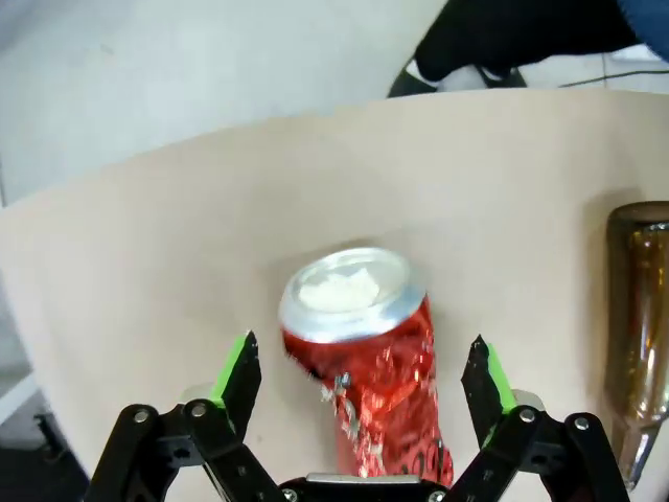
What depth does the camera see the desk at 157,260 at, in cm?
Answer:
15.7 centimeters
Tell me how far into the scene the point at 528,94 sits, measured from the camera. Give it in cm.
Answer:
14.7 centimeters
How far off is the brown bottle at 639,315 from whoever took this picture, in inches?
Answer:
5.2 inches
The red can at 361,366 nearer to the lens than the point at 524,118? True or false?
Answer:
true
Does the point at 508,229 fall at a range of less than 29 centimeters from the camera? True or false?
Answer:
true
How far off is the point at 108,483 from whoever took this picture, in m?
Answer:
0.069 meters
